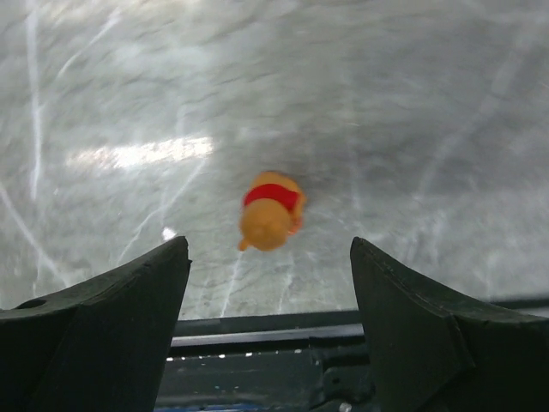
### How far from the camera would you say the lone orange toy at (270,210) is in centimeters?
15.9

